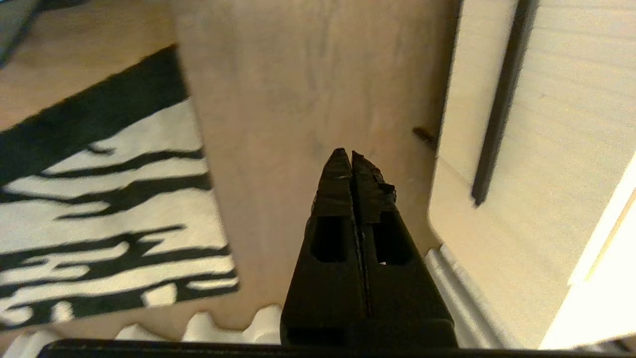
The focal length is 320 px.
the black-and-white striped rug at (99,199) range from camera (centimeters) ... 63.6
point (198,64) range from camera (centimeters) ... 55.9
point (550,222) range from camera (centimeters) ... 34.9
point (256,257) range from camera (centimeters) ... 79.3
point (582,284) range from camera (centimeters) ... 33.4
